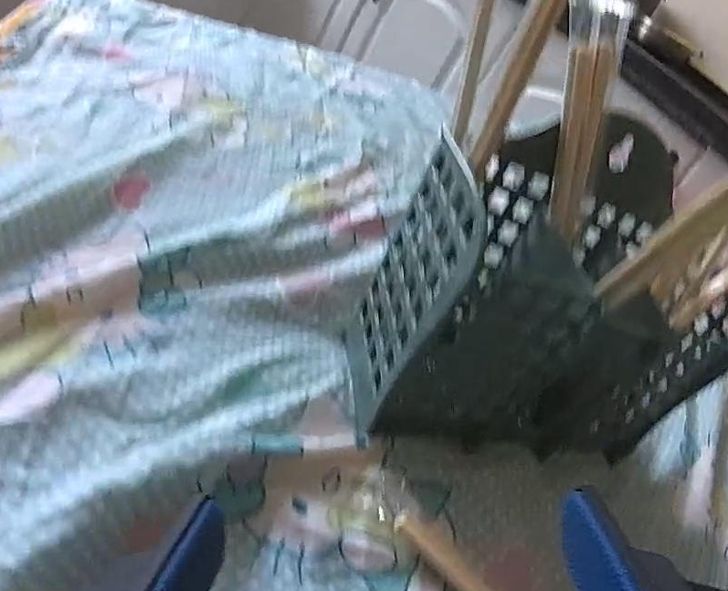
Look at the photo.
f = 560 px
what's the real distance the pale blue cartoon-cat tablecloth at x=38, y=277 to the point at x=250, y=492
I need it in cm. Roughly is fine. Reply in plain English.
~14 centimeters
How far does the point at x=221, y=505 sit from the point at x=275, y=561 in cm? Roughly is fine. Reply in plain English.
Just about 3 centimeters.
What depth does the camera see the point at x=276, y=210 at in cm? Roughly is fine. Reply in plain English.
The camera is 33 centimeters from the point at x=276, y=210.
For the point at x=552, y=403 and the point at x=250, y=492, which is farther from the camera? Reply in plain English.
The point at x=552, y=403 lies farther out.
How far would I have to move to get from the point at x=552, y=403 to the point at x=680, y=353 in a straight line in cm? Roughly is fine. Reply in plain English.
That's roughly 7 centimeters.
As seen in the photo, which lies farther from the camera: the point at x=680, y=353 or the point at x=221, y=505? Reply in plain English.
The point at x=680, y=353.
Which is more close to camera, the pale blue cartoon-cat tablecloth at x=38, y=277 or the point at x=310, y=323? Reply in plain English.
The pale blue cartoon-cat tablecloth at x=38, y=277 is nearer.
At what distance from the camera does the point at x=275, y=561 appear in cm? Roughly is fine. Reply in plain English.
It's roughly 19 centimeters from the lens.
